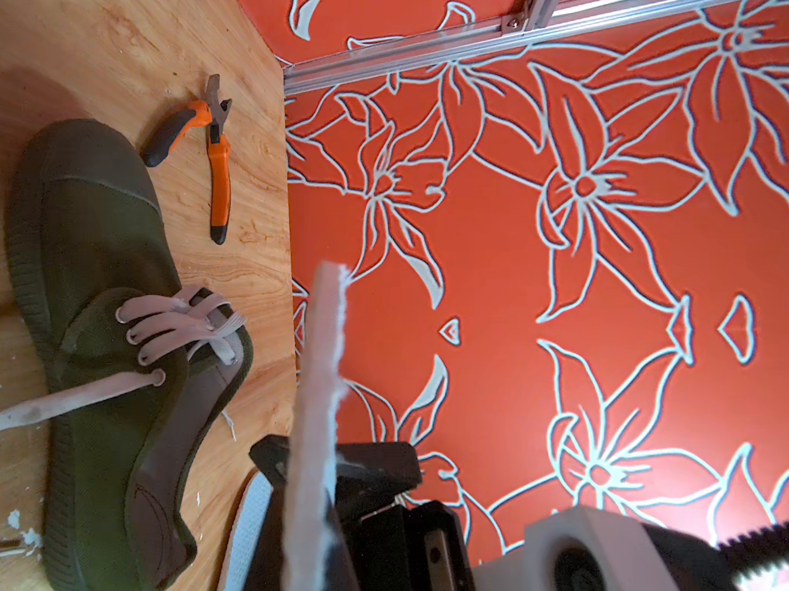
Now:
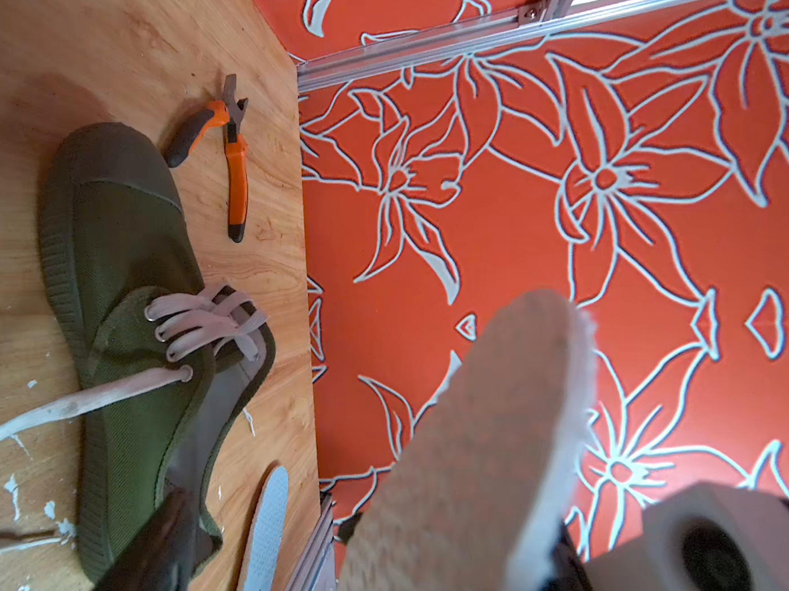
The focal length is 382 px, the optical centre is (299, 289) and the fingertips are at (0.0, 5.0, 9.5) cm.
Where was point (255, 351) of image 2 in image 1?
[231, 355]
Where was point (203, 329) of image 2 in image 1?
[176, 332]
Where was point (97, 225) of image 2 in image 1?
[66, 223]
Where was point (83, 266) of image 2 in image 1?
[51, 266]
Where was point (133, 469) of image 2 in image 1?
[101, 476]
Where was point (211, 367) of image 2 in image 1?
[185, 370]
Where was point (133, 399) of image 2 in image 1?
[102, 404]
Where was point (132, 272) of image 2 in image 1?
[104, 273]
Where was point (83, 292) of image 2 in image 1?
[51, 293]
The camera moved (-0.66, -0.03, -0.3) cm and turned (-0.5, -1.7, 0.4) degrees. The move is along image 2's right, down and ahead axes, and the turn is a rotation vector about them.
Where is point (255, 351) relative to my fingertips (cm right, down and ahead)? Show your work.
Match in image 1: (231, 355)
Lens distortion: small
Without the rotation = (231, 355) rotated by (0.5, 1.7, -0.4) degrees = (243, 352)
Disparity in x = 243 - 255 = -12 px
Pixels from centre = 243 - 299 = -56 px
Depth = (focal length * move right - pixels from centre * move ahead) / disparity = (382 * (-0.66) - (-56) * (-0.3)) / (-12) = (-252.12 - 16.8) / (-12) = -268.92 / (-12) = 22.4 cm
Right of the camera: about -2.6 cm
Down from the camera: about 3.4 cm
From the fingertips = (right, down, depth) - fingertips = (-2.6, 3.4, 22.4) - (0.0, 5.0, 9.5) = (-2.6, -1.6, 12.9) cm
Between the fingers? no
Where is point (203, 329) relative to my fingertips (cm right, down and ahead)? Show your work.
Match in image 1: (176, 332)
Lens distortion: small
Without the rotation = (176, 332) rotated by (0.5, 1.7, -0.4) degrees = (189, 329)
Disparity in x = 189 - 203 = -14 px
Pixels from centre = 189 - 299 = -110 px
Depth = (focal length * move right - pixels from centre * move ahead) / disparity = (382 * (-0.66) - (-110) * (-0.3)) / (-14) = (-252.12 - 33) / (-14) = -285.12 / (-14) = 20.4 cm
Right of the camera = (x - centre x) * depth / focal length = (203 - 299) * 20.4 / 382 = -5.1 cm
Down from the camera = (y - centre y) * depth / focal length = (329 - 289) * 20.4 / 382 = 2.1 cm
From the fingertips = (right, down, depth) - fingertips = (-5.1, 2.1, 20.4) - (0.0, 5.0, 9.5) = (-5.1, -2.9, 10.9) cm
Between the fingers? no
